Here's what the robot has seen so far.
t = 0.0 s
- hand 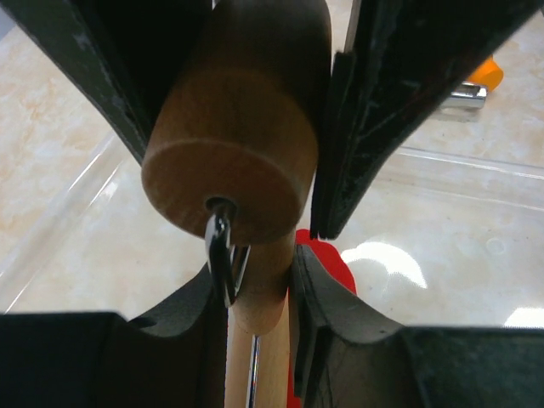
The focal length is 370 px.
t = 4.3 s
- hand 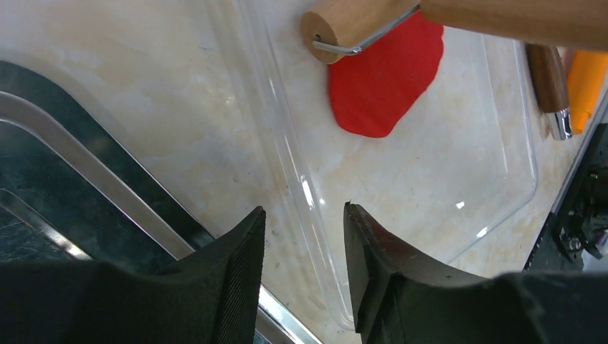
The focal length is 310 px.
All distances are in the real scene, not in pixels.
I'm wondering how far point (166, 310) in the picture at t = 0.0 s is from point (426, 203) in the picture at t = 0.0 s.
216 mm
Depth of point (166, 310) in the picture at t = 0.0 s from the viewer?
82 mm
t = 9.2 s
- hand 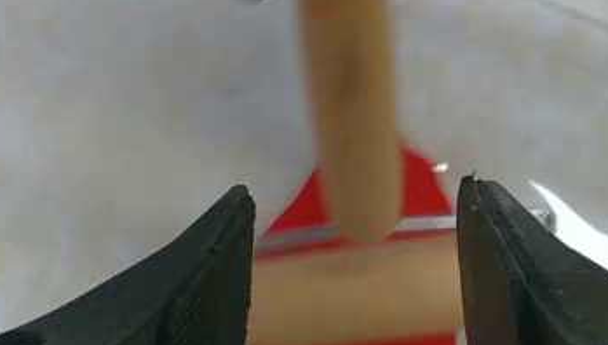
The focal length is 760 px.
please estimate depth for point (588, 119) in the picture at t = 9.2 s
302 mm
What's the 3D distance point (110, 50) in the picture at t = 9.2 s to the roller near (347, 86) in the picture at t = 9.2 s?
170 mm
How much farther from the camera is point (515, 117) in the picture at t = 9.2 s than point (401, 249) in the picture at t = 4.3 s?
206 mm
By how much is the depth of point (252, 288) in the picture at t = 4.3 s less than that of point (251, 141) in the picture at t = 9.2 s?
190 mm
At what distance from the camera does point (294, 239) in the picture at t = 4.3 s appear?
186 mm
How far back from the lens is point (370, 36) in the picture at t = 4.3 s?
158 mm
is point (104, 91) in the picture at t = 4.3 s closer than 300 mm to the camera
yes
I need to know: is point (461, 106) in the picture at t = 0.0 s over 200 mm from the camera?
yes
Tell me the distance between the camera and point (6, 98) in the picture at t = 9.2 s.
311 mm
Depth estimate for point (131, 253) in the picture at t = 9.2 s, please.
285 mm
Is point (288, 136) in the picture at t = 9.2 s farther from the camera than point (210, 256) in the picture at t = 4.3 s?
yes
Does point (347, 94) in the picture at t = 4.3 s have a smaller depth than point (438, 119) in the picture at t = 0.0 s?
yes
